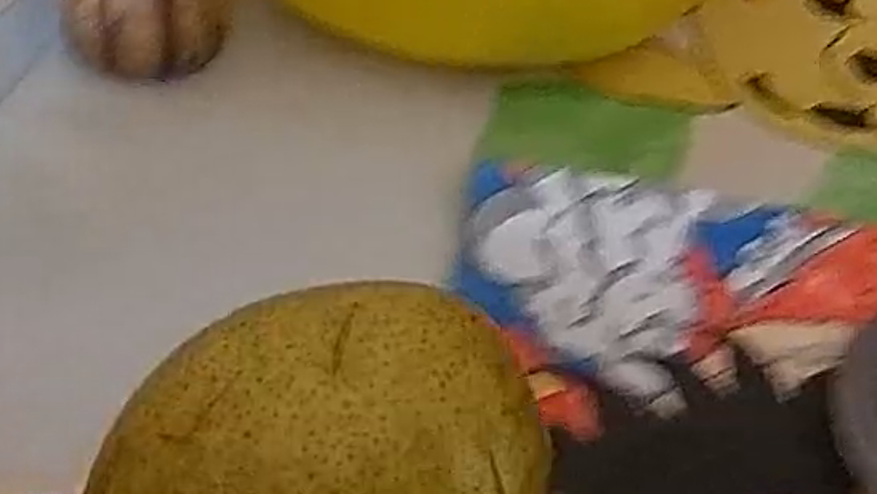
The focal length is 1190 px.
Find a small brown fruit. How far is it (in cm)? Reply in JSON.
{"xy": [143, 0], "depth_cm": 34.4}
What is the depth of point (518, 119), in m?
0.35
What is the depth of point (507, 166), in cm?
31.4
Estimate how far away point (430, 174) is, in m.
0.33
